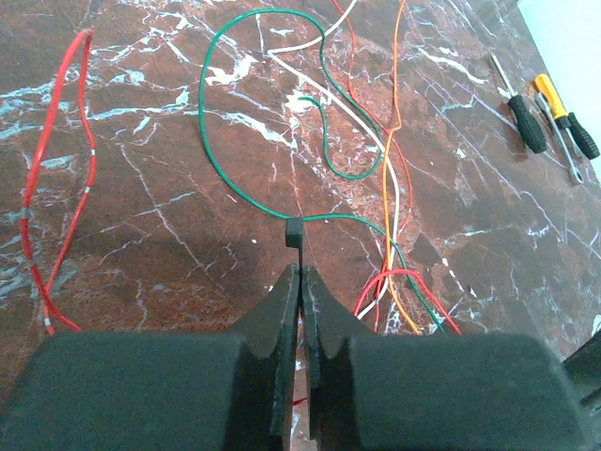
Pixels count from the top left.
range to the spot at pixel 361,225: 223 mm
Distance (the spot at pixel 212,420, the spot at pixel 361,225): 198 mm
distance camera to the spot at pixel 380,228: 232 mm
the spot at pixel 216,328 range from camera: 154 mm
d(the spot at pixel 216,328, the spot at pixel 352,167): 135 mm
